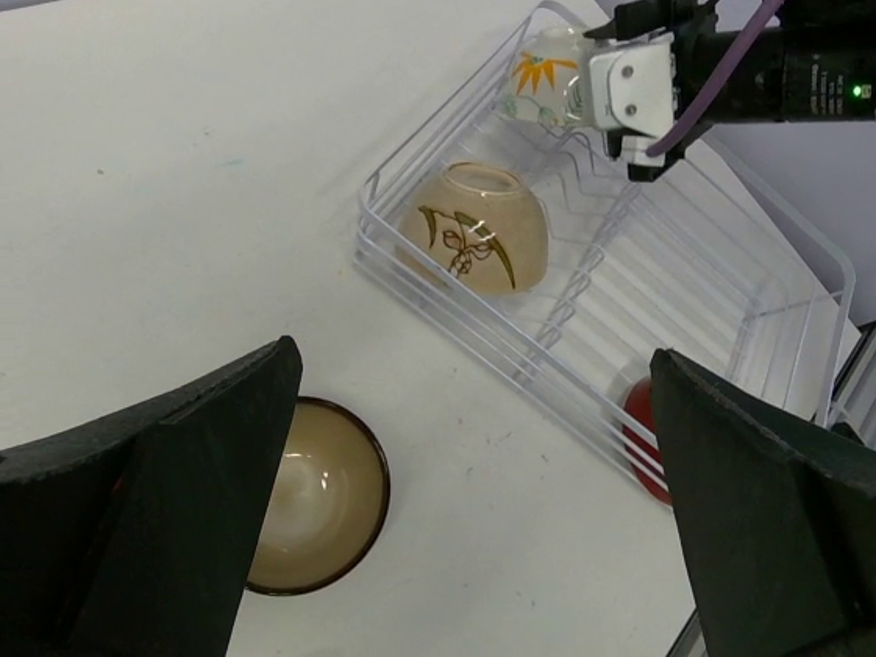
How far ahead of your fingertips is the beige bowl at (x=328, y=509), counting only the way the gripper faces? The beige bowl at (x=328, y=509): 60 millimetres.
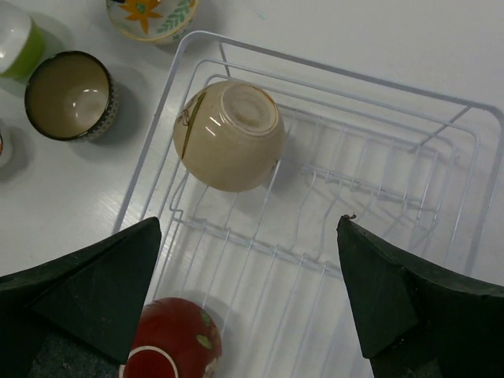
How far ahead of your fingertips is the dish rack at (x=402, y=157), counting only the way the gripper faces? The dish rack at (x=402, y=157): 190 millimetres.
